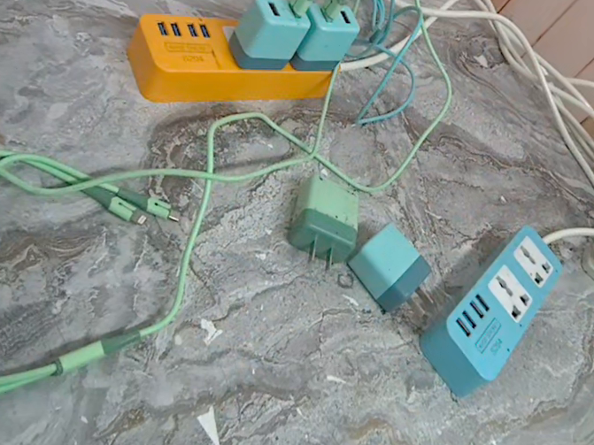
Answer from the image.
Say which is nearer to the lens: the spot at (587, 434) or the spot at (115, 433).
the spot at (115, 433)
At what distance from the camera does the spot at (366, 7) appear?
0.583 m
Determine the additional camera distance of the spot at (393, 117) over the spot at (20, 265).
0.192 m
